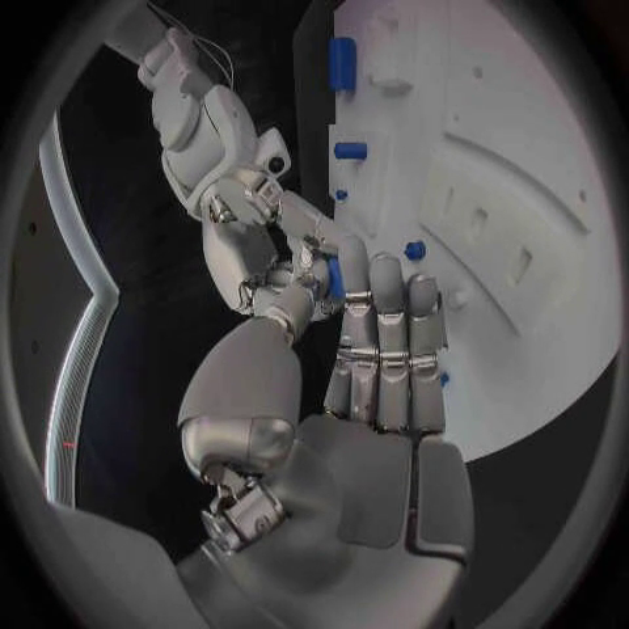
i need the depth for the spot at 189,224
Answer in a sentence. The estimated depth of the spot at 189,224 from the camera is 103.2 centimetres.
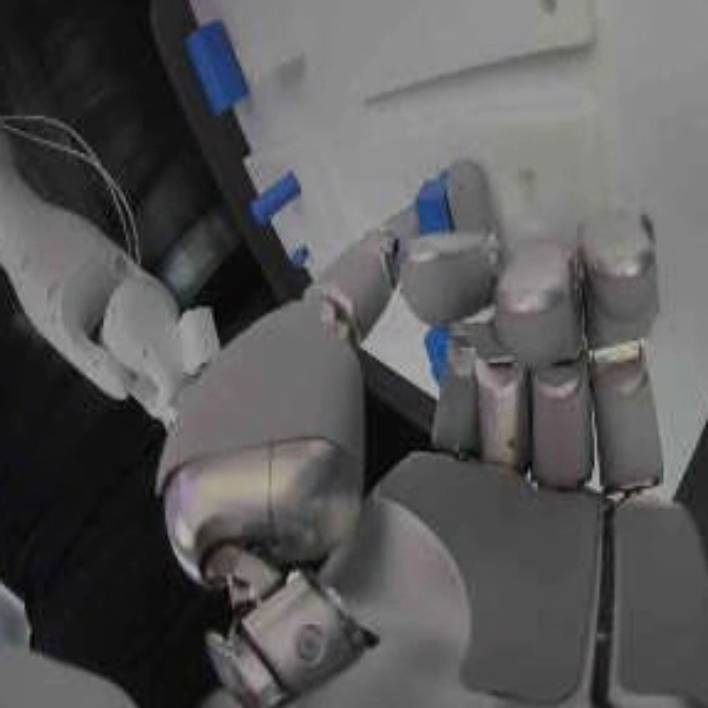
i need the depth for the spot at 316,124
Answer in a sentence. The estimated depth of the spot at 316,124 from the camera is 18.8 centimetres.
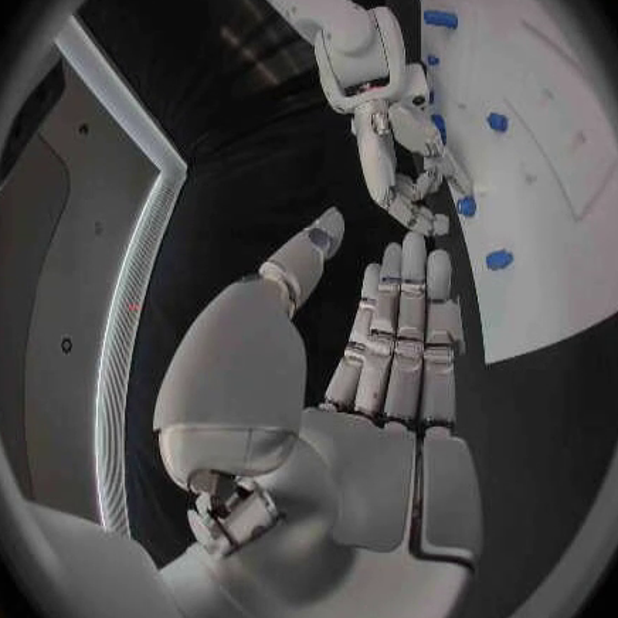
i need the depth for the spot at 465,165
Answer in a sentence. The estimated depth of the spot at 465,165 from the camera is 17.5 centimetres.
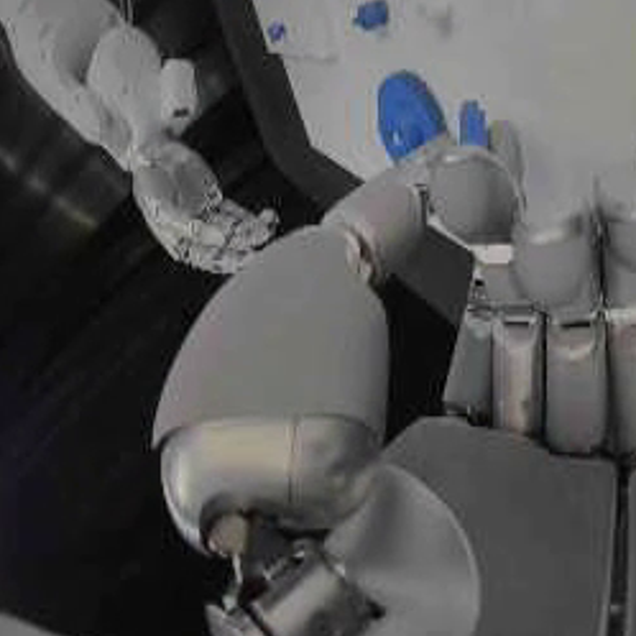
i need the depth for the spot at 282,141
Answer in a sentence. The estimated depth of the spot at 282,141 from the camera is 58.4 centimetres.
